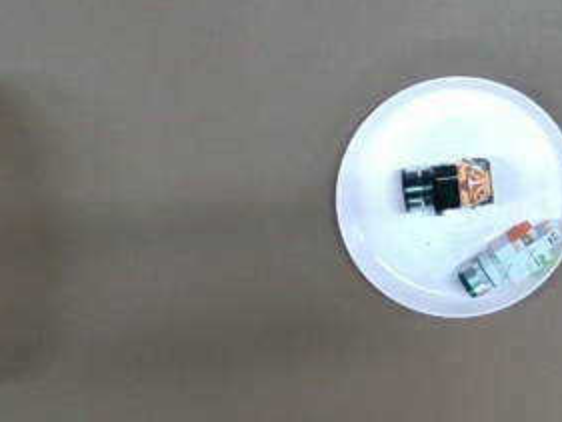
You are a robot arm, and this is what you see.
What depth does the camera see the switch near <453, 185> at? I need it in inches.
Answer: 22.4 inches.
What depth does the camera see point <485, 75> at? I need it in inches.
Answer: 22.7 inches.
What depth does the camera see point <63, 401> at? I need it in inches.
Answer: 26.9 inches.
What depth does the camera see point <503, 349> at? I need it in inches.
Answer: 23.9 inches.
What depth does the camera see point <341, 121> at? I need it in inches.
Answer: 23.7 inches.
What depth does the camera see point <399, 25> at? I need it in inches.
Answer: 23.0 inches.
